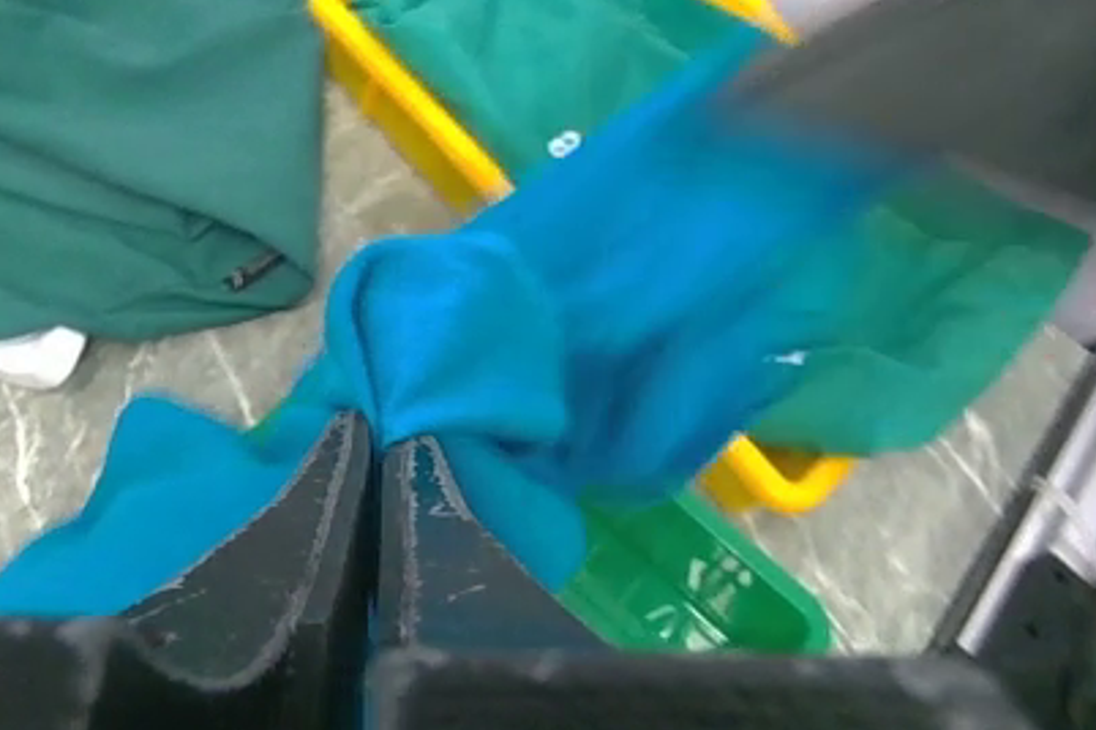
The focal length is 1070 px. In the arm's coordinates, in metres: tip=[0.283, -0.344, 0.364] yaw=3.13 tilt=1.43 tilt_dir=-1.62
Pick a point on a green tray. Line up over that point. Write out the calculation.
Green tray: at (672, 581)
Where the gripper would land: (387, 444)
Error right in the picture ≈ 0.207 m
Error up in the picture ≈ 0.097 m (as if seen from straight overhead; perspective puts the point's pixel below the landing spot)
Picture right, in the arm's axes = (cos(yaw), sin(yaw)) = (cos(3.13), sin(3.13)) = (-1.000, 0.012)
Picture up, in the arm's axes = (-sin(yaw), cos(yaw)) = (-0.012, -1.000)
Move = error right × picture right + error up × picture up = 0.207 × (-1.000, 0.012) + 0.097 × (-0.012, -1.000) = (-0.208, -0.095) m
Target = tip + move = (0.283, -0.344) + (-0.208, -0.095) = (0.075, -0.439) m
Length of the move = √((-0.208)² + (-0.095)²) = 0.229 m
Lined up before the move (within 0.02 m)? 0.229 ≥ 0.02, so no
